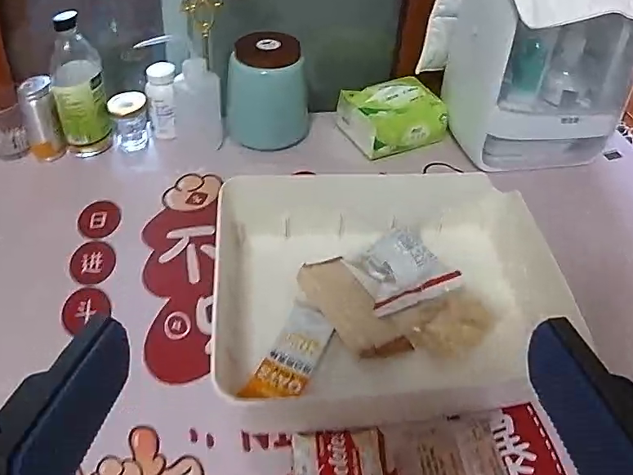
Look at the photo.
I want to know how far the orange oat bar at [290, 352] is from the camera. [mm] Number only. 419
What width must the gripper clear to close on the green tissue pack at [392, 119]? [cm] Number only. 9.7
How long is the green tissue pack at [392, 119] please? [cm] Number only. 14.9
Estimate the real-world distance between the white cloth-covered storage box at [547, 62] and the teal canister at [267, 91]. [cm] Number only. 35.5
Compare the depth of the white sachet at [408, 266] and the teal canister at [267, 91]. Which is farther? teal canister
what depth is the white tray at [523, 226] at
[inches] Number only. 19.1
